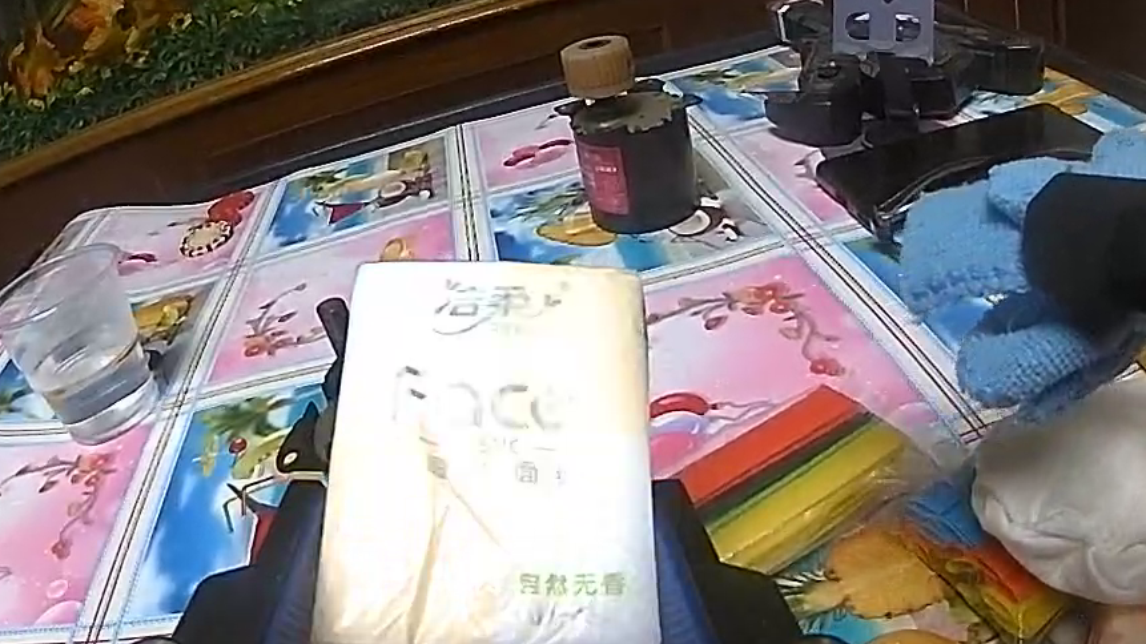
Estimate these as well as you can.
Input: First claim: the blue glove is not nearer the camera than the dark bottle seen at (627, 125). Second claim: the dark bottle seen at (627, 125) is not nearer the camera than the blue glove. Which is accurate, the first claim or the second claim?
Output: The second claim.
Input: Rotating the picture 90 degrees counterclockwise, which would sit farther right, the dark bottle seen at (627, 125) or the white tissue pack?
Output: The white tissue pack.
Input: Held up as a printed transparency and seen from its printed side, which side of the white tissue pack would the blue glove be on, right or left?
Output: Right.
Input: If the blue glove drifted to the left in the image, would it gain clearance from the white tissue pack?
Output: No.
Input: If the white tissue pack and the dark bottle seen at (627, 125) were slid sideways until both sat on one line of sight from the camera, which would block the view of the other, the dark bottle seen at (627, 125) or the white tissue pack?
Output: The white tissue pack.
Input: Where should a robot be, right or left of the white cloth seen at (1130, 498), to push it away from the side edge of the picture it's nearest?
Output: Right.
